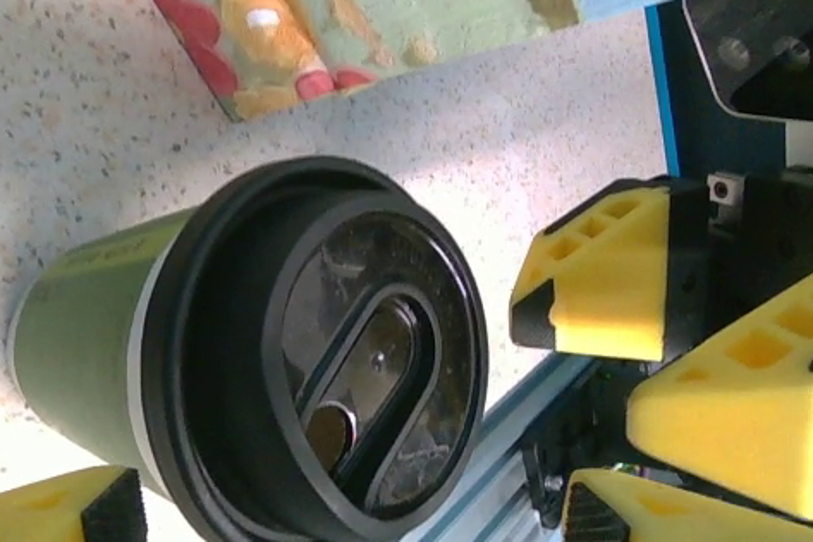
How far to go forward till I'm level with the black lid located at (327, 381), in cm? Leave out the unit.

3.9

